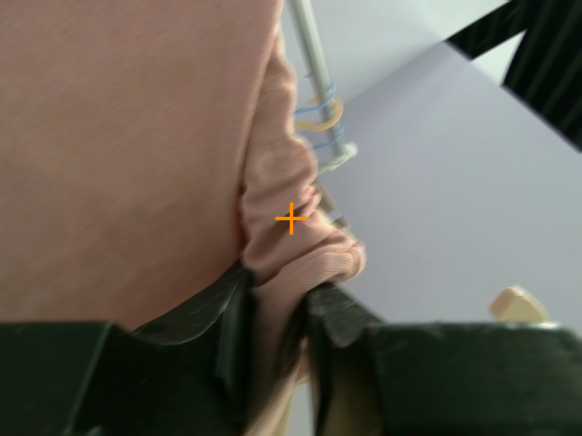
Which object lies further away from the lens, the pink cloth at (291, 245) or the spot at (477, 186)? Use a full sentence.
Looking at the pink cloth at (291, 245) and the spot at (477, 186), the one further back is the spot at (477, 186).
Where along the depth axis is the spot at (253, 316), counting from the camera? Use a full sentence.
From the viewpoint of this photo, the spot at (253, 316) is 11.6 centimeters away.
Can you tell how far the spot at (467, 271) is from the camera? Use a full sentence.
From the lens, the spot at (467, 271) is about 73.0 centimeters away.
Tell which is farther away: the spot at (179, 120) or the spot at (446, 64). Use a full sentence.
Of the spot at (179, 120) and the spot at (446, 64), the camera is farther from the spot at (446, 64).
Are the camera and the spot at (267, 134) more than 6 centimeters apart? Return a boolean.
true
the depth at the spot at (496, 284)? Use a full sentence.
The picture puts the spot at (496, 284) at a depth of 70.6 centimeters.
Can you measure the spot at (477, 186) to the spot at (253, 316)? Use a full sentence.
The straight-line distance between the spot at (477, 186) and the spot at (253, 316) is 78.7 centimeters.
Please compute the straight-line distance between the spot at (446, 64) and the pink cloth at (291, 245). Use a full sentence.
distance from the spot at (446, 64) to the pink cloth at (291, 245) is roughly 95.6 centimeters
